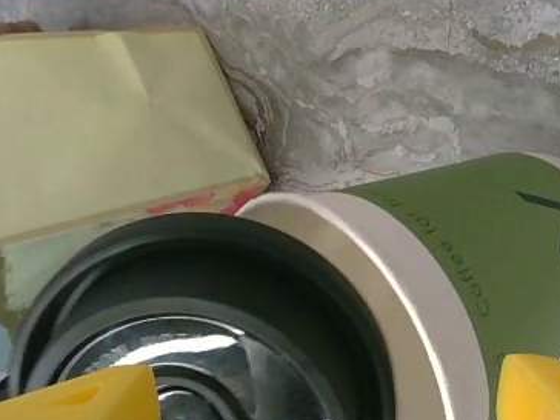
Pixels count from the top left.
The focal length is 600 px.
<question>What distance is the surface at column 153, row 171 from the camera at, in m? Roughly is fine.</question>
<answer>0.30</answer>
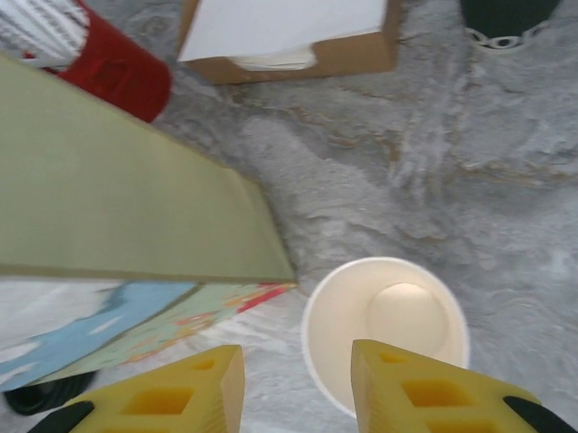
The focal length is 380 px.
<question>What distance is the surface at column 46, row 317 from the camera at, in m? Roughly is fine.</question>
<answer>0.15</answer>
